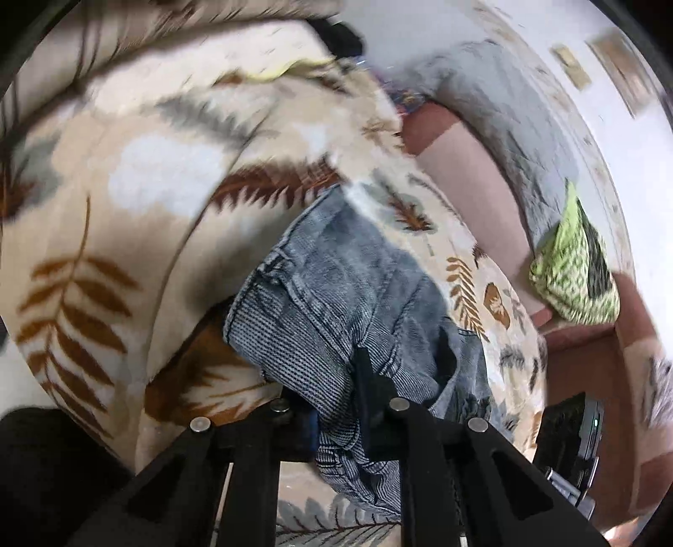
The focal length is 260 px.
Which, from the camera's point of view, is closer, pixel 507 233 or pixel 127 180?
pixel 127 180

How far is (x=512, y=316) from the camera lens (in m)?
0.545

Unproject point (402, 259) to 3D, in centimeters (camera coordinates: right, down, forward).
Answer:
(5.2, -2.3, 19.5)

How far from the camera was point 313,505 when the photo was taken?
13.0cm

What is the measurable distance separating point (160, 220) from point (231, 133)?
0.127 metres

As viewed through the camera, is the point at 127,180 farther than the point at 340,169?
No

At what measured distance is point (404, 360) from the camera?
16.9 cm

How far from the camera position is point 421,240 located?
0.354 m

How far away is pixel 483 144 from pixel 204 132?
638 mm

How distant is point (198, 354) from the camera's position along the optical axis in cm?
12.4

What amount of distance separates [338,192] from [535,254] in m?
0.689

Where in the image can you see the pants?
(336, 286)

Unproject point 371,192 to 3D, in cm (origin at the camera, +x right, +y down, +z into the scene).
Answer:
(4.7, -12.5, 31.9)

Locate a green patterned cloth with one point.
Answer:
[576,269]

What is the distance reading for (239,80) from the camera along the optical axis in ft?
0.808

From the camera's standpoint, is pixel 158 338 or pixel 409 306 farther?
pixel 409 306

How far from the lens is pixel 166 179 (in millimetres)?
145

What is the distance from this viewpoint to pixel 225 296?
0.485ft

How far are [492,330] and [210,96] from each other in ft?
1.849
